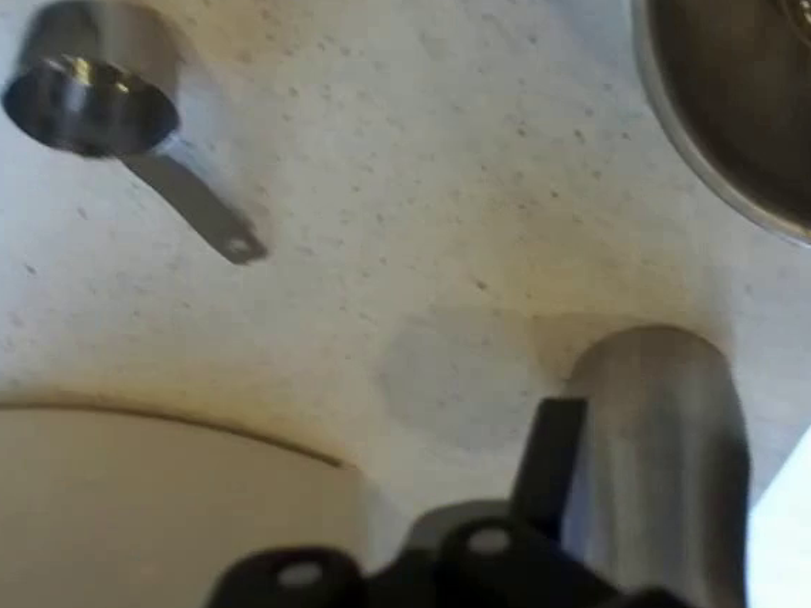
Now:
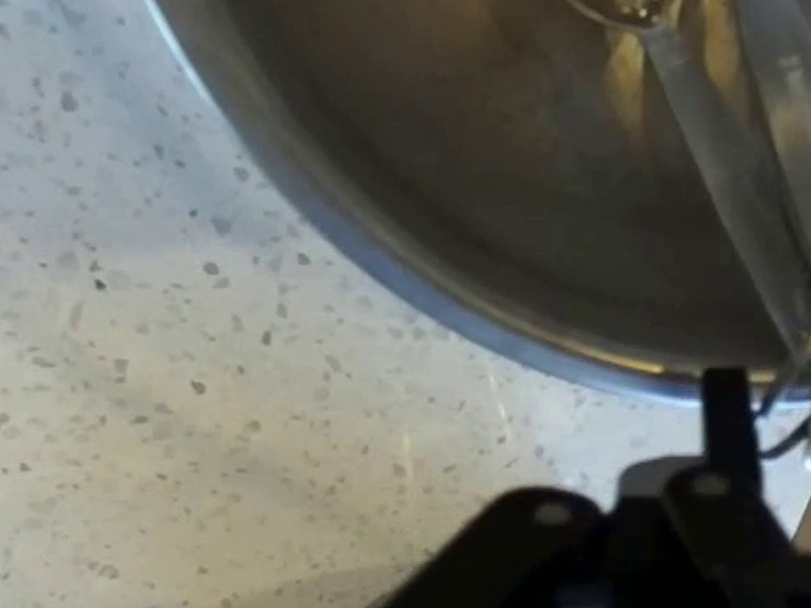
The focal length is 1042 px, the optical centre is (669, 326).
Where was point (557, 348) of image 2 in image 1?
[758, 211]
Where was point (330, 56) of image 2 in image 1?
[680, 53]
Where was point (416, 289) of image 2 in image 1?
[701, 172]
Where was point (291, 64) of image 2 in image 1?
[669, 62]
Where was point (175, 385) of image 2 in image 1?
[541, 190]
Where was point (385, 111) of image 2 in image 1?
[697, 80]
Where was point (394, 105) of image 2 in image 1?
[701, 76]
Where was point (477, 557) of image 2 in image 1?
on the gripper
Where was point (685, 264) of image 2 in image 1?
out of view
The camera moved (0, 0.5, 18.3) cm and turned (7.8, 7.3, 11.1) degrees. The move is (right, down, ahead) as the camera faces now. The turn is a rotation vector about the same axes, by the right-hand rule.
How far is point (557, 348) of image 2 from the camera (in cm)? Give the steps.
Same point in image 1: (758, 211)
Lens distortion: small
Without the rotation = (758, 211) rotated by (-7.8, -7.3, -11.1) degrees = (616, 351)
Disparity in x = 616 - 557 = 59 px
Pixels from centre = 616 - 669 = -53 px
Depth = (focal length · move right - pixels from centre · move ahead) / disparity = (1042 · 0 - (-53) · 18.3) / 59 = (0 - (-969.9)) / 59 = 969.9 / 59 = 16.4 cm
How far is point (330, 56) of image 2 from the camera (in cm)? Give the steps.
Same point in image 1: (680, 53)
Lens distortion: small
Without the rotation = (680, 53) rotated by (-7.8, -7.3, -11.1) degrees = (510, 213)
Disparity in x = 510 - 330 = 180 px
Pixels from centre = 510 - 669 = -159 px
Depth = (focal length · move right - pixels from centre · move ahead) / disparity = (1042 · 0 - (-159) · 18.3) / 180 = (0 - (-2909.7)) / 180 = 2909.7 / 180 = 16.2 cm
